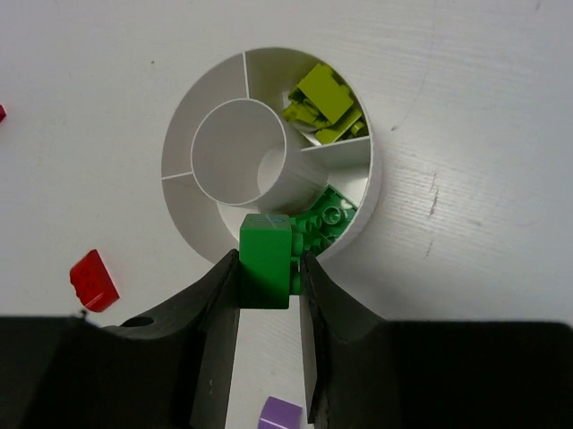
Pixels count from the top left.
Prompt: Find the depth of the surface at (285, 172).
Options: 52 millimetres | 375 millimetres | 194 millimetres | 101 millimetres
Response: 194 millimetres

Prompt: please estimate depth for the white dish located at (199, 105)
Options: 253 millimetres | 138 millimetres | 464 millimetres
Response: 253 millimetres

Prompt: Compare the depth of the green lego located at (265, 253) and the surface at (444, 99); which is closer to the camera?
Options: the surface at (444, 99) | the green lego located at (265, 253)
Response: the green lego located at (265, 253)

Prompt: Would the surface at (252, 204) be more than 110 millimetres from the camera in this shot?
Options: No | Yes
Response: Yes

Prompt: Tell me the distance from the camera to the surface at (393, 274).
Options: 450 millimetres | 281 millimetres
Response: 281 millimetres

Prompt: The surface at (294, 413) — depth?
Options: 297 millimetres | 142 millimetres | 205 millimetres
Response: 297 millimetres

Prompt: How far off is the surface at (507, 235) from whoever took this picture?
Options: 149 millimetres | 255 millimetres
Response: 255 millimetres

